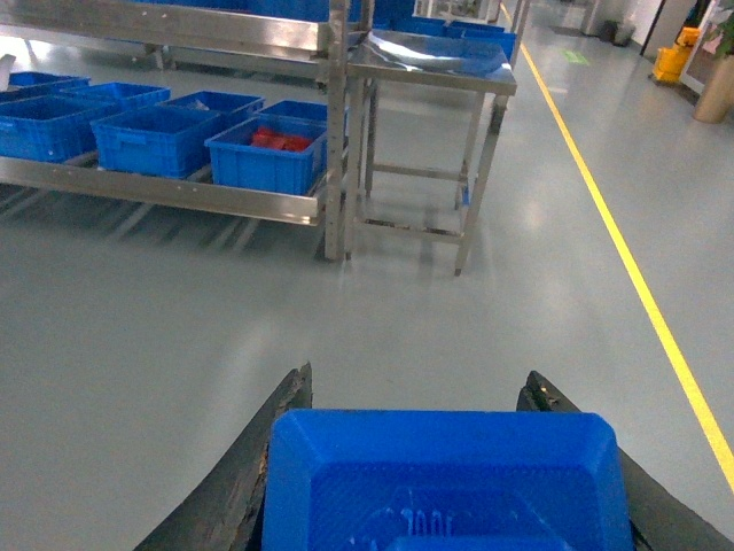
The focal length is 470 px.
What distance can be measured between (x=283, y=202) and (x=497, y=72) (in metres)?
0.832

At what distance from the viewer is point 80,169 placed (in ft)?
5.312

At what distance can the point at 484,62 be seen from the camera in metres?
1.621

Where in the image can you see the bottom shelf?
(173, 189)

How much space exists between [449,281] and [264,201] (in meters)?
0.790

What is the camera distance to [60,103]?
1834 mm

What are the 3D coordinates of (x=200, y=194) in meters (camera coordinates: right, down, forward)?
(-0.628, -0.325, 1.628)

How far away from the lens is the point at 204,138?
1.805 m

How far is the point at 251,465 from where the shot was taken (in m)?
0.069

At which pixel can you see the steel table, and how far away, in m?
(436, 59), 1.610 m

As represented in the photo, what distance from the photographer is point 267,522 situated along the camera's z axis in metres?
0.064

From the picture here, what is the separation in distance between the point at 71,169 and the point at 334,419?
1941 millimetres

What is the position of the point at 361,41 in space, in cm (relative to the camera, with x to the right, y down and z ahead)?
(-6.3, -91.6, 172.4)

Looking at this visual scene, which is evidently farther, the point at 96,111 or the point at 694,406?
the point at 96,111

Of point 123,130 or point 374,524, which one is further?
point 123,130

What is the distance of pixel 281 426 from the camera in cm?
6.7

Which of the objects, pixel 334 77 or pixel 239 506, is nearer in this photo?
pixel 239 506

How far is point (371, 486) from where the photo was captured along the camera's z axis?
59 mm

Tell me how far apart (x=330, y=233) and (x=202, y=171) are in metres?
0.523
